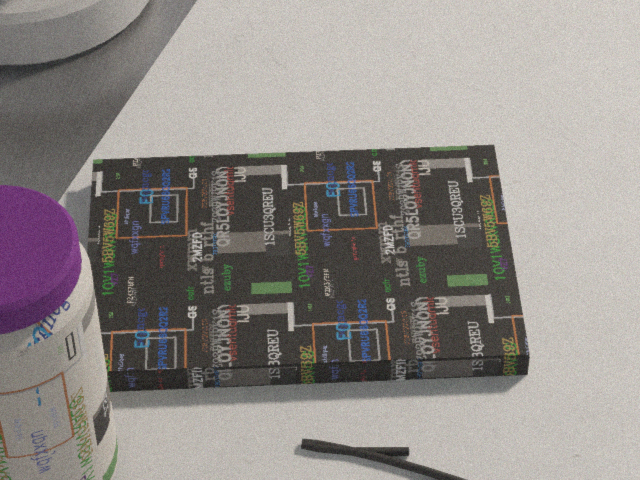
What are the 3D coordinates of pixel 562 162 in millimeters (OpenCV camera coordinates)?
(120, -38, 857)

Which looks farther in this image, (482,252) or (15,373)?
(482,252)

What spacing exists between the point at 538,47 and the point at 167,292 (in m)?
0.260

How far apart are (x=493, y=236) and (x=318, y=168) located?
93 millimetres

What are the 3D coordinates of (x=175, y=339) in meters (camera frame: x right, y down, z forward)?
(-0.063, 0.044, 0.762)

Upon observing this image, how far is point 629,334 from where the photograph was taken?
780mm

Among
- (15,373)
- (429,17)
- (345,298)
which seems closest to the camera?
(15,373)

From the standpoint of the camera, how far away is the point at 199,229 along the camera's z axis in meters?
0.808

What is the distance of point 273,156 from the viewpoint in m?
0.842

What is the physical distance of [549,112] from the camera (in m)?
0.882

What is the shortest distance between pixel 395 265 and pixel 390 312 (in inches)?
1.12

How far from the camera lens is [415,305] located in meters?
0.775

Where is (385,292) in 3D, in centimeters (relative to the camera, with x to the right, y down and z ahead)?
(2.9, 2.4, 78.1)

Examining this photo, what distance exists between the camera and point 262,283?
0.785 m

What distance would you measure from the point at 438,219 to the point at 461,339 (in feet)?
0.242

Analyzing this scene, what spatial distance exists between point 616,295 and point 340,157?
14.9 cm

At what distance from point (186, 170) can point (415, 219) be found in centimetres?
11.4

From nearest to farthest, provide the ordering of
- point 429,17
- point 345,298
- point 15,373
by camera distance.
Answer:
point 15,373 → point 345,298 → point 429,17

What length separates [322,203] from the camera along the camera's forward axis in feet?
2.689

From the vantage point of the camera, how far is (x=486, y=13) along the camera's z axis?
0.936 m

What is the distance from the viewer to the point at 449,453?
735mm

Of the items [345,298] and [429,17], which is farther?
[429,17]
